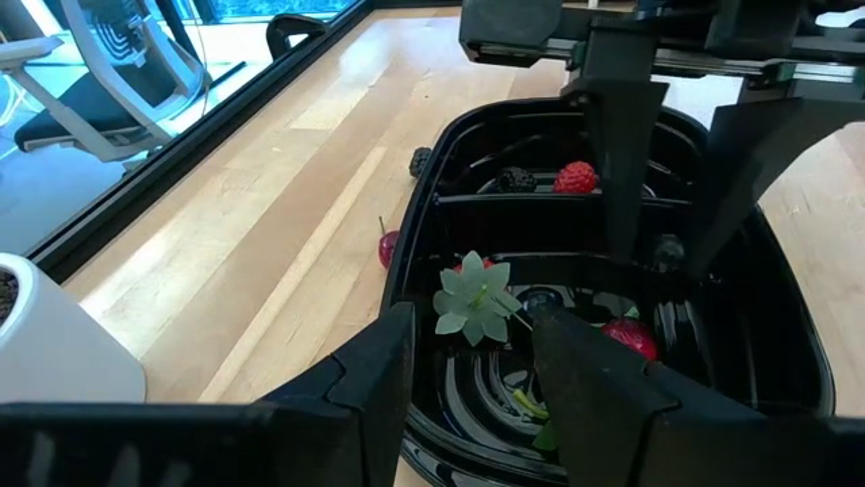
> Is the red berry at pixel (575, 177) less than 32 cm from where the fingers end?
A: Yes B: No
A
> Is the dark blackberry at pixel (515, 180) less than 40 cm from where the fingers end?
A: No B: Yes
B
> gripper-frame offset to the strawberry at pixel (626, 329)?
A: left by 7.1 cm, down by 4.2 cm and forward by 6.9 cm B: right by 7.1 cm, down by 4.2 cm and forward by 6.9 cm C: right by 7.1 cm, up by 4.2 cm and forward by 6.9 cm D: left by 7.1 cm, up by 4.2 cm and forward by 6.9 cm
B
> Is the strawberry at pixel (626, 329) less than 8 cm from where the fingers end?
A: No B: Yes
A
